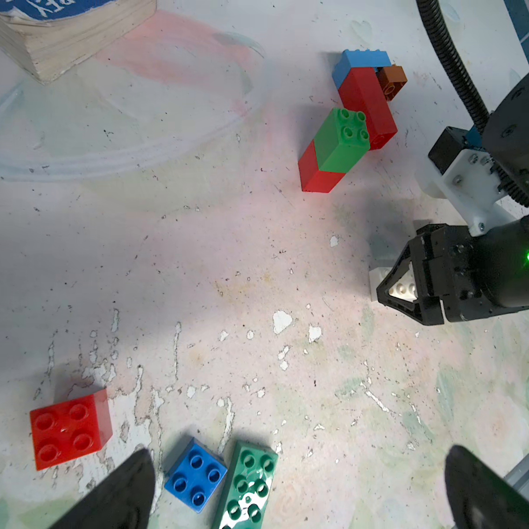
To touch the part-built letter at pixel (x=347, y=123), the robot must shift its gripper 4.1cm to the right, 8.8cm up and 21.9cm forward.
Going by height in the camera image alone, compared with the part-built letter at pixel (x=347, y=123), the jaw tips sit lower.
